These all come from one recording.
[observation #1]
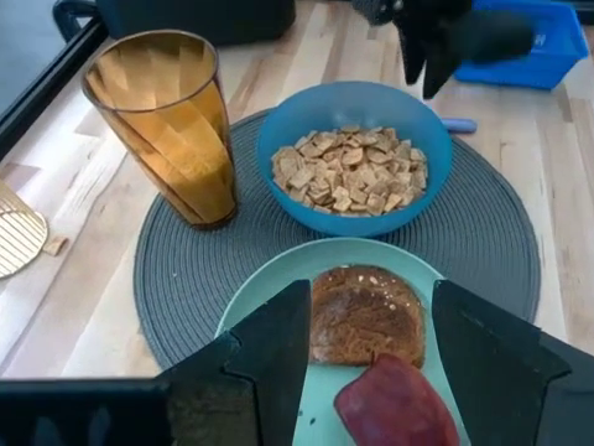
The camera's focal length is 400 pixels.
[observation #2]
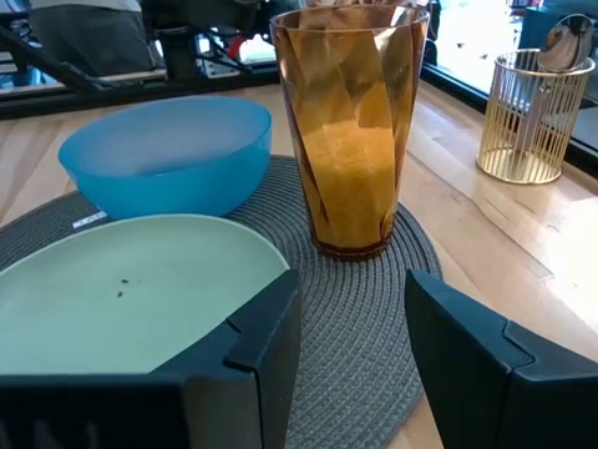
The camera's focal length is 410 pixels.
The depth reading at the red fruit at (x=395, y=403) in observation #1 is 23.6 cm.
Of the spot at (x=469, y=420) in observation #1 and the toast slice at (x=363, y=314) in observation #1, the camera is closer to the spot at (x=469, y=420) in observation #1.
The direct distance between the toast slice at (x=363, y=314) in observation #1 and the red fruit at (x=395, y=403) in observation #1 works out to 8.4 cm.
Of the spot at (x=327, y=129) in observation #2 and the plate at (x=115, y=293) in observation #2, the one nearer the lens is the spot at (x=327, y=129) in observation #2.
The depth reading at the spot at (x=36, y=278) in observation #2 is 27.7 cm.
